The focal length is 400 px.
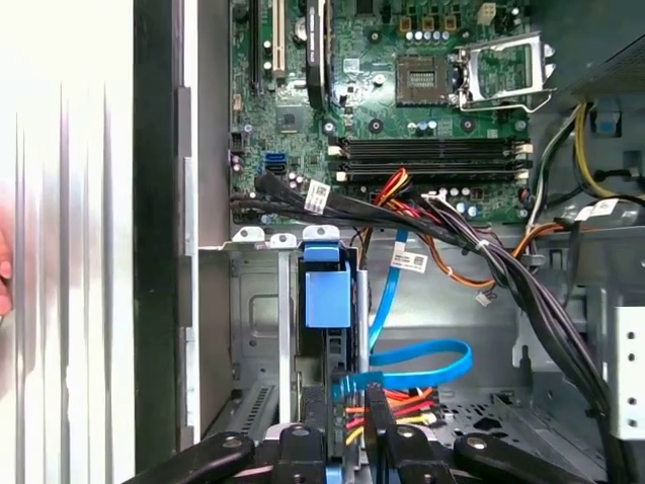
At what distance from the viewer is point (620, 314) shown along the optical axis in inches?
7.18

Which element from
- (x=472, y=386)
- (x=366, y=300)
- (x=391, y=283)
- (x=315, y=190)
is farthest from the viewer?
(x=472, y=386)

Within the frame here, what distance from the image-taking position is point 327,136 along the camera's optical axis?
1.085 ft

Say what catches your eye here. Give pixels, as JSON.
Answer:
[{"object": "red-yellow power lead", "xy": [398, 412]}]

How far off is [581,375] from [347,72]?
10.60 inches

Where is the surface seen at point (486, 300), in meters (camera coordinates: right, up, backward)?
(0.138, -0.049, -0.338)

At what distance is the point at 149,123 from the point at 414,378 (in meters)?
0.17

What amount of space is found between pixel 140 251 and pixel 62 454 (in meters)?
0.29

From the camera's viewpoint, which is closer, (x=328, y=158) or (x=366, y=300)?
(x=366, y=300)

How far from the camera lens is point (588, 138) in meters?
0.34

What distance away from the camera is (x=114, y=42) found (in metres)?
0.36

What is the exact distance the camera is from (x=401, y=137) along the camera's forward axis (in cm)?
33.0

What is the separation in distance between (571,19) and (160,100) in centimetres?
28.3

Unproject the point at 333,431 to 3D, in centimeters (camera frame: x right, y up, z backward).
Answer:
(0.5, -8.8, -18.5)

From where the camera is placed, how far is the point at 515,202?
32.8 cm

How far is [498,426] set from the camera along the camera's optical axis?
289mm

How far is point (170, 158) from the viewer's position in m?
0.17
